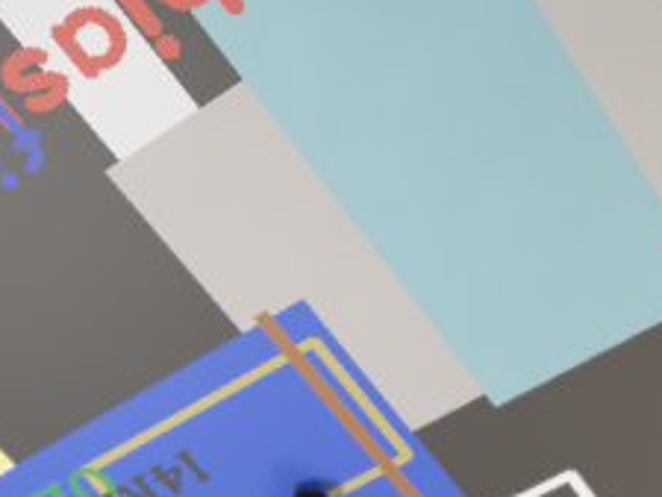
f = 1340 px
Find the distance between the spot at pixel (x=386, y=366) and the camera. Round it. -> ~10 inches
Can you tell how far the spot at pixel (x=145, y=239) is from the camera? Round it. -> ~9 inches
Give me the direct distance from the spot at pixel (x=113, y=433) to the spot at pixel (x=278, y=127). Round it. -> ~3 inches
